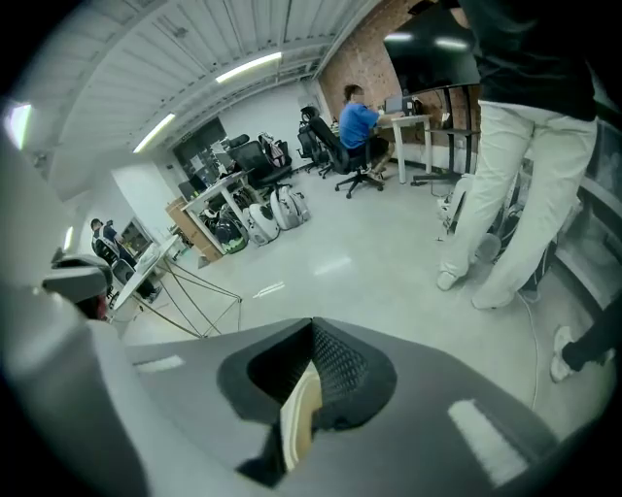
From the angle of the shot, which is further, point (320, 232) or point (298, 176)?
point (298, 176)

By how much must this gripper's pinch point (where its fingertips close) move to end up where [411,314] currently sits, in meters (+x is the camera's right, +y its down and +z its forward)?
(0.472, 0.272, 0.465)

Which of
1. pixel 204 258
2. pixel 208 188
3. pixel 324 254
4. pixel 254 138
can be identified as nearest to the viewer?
pixel 324 254

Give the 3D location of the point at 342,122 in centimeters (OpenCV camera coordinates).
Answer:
(33.3, -135.4, 131.2)

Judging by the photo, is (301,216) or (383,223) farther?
(301,216)

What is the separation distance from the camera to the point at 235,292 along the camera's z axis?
111.2 centimetres

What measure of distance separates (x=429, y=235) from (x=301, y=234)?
1.087 meters

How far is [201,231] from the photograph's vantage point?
1.487m

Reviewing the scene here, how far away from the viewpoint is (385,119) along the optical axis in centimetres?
111.4

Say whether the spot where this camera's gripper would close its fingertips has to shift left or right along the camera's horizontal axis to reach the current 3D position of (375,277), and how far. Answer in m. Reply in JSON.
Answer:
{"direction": "right", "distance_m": 0.378}

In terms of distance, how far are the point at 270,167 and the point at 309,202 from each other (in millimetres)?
838

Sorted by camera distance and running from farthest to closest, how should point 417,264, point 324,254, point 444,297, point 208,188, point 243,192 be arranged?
point 243,192, point 208,188, point 324,254, point 417,264, point 444,297

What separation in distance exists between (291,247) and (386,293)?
899 mm

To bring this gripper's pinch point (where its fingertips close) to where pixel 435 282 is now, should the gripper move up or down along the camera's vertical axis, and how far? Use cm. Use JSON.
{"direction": "down", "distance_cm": 14.4}

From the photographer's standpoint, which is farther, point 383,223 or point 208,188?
point 208,188

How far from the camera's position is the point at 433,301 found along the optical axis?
56.6 cm

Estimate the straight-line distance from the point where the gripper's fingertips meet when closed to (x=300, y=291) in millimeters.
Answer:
848

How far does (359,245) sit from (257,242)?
3.388ft

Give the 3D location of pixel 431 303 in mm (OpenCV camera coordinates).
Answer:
(574, 279, 567)

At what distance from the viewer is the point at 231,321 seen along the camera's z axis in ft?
2.912

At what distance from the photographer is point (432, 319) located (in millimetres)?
509

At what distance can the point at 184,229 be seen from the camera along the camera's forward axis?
135.8cm

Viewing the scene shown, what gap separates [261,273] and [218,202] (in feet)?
10.424

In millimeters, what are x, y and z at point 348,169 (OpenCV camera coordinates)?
(412, -872, 1532)

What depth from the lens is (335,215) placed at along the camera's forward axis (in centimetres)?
150.4

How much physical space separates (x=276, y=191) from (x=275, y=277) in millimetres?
891

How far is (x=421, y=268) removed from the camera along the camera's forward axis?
0.726 metres
